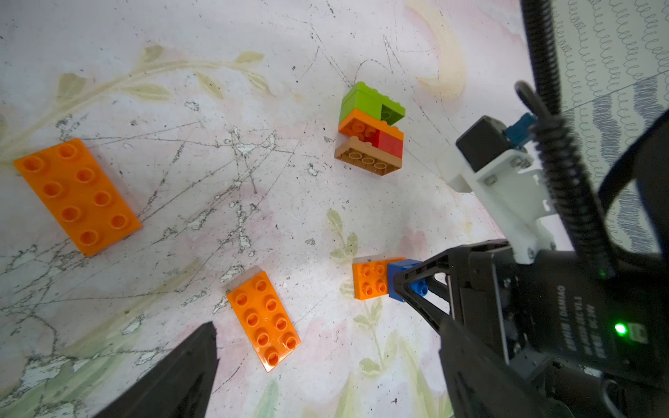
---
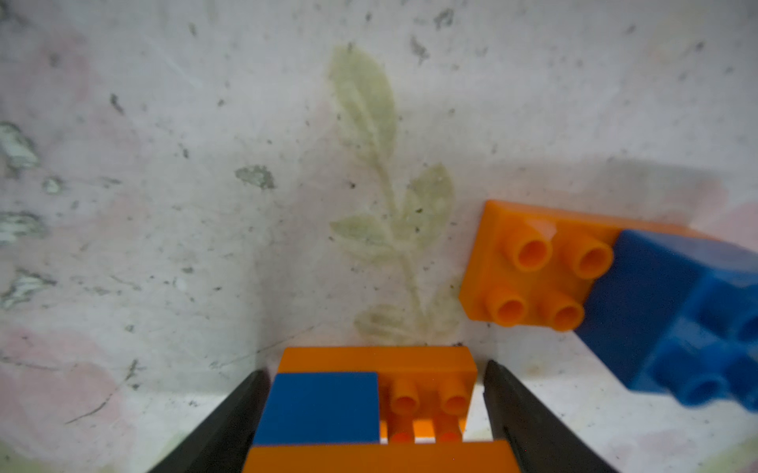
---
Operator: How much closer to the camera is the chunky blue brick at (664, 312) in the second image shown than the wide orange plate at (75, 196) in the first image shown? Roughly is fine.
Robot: 3 in.
